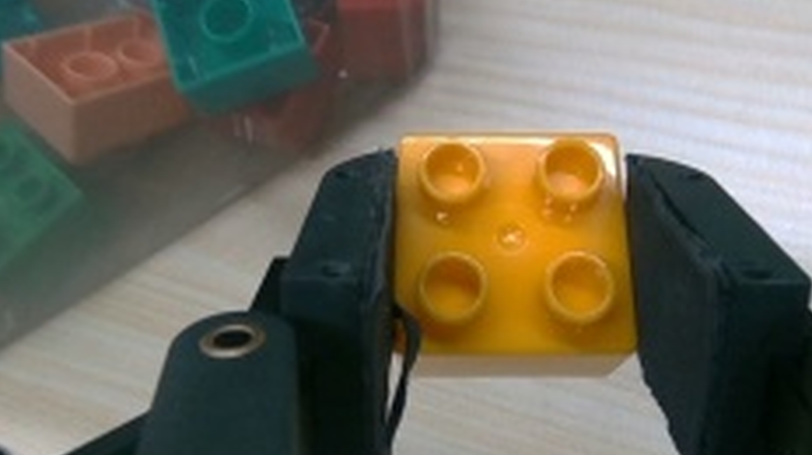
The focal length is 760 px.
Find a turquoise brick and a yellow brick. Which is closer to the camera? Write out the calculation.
Turquoise brick: pixel (222, 8), depth ~ 14.9 cm
Yellow brick: pixel (512, 232), depth ~ 10.6 cm
Depths: 10.6 < 14.9
Answer: yellow brick
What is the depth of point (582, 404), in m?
0.183
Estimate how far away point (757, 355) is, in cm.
7.3
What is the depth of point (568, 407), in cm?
18.3
